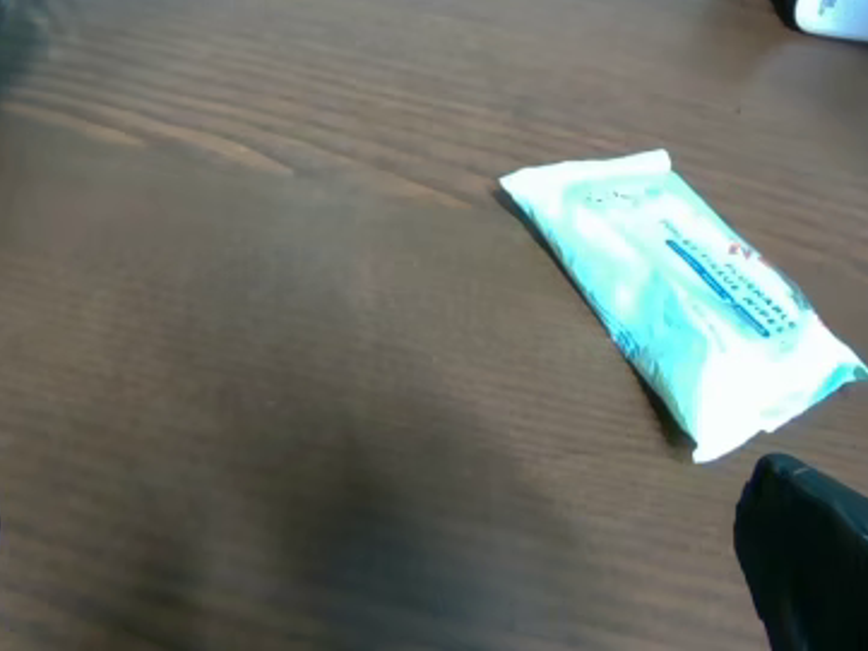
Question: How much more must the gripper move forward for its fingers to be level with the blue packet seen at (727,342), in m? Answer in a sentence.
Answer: For the fingertips to be even with the blue packet seen at (727,342), the arm must advance 0.13 m.

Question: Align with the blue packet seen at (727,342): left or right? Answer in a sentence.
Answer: The side of the gripper that the blue packet seen at (727,342) is on is the right.

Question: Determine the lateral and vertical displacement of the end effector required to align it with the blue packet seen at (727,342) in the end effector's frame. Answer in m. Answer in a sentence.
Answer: To line the gripper up with the blue packet seen at (727,342) in its own frame, it should move 0.12 m right and 0.07 m down.

